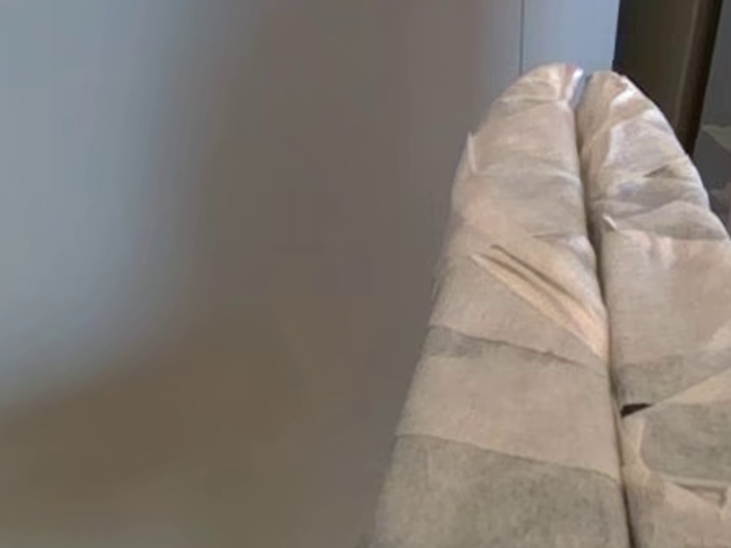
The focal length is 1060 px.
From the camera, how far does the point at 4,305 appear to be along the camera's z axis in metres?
0.445

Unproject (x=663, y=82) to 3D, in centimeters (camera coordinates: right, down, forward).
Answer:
(16.8, -10.9, 58.7)

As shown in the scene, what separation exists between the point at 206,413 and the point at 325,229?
12.2 cm

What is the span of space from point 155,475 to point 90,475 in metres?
0.041

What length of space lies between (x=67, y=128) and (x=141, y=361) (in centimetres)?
14.8

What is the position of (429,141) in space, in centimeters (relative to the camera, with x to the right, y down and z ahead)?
(3.1, -6.6, 52.4)

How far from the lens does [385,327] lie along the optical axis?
24.23 inches

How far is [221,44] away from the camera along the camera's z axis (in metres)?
0.413

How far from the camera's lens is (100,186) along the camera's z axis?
1.407 ft

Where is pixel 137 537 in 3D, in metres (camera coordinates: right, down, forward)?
(-0.124, 0.143, 0.619)

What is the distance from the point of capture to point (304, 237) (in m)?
0.519

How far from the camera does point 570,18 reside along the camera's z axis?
52.6 cm

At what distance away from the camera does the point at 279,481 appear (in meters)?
0.665

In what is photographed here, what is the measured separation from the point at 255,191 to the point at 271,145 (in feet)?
0.079

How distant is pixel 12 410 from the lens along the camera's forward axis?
491 mm

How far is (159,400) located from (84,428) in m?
0.037

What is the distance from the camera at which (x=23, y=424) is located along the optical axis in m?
0.502
